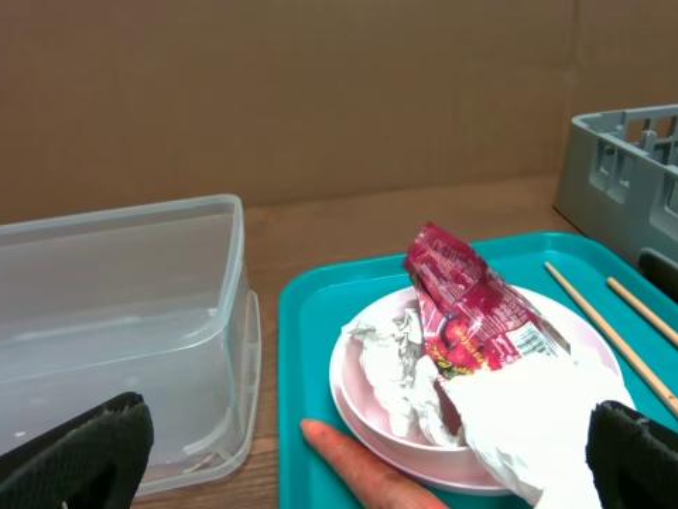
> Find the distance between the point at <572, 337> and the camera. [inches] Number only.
12
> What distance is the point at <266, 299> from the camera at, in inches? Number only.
17
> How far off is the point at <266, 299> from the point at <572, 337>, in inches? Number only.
10
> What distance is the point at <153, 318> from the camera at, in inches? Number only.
17
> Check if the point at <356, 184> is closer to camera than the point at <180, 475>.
No.
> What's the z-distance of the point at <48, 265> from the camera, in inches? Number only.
15
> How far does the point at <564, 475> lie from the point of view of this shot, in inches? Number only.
7
